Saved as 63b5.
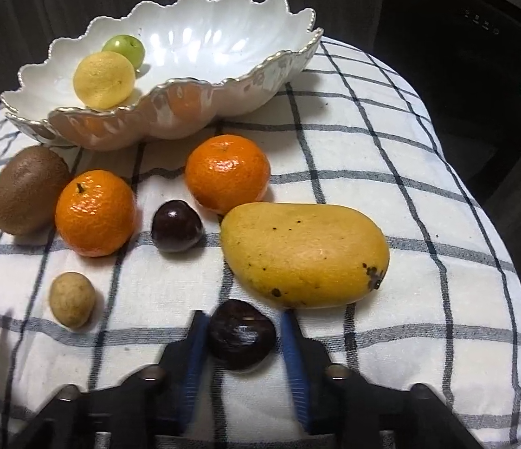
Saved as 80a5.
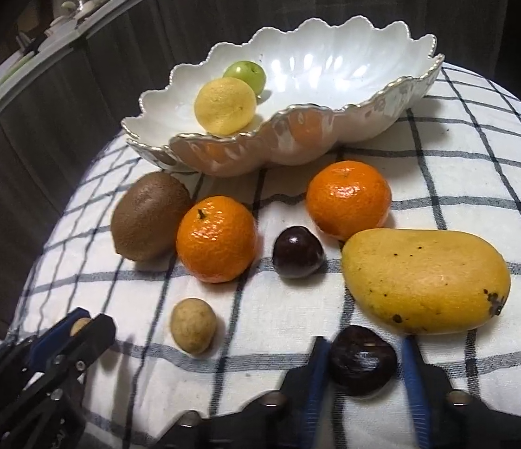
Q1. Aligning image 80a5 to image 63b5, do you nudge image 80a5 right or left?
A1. Left.

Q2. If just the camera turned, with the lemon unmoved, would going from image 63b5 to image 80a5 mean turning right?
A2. No.

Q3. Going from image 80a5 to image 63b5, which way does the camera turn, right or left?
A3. Right.

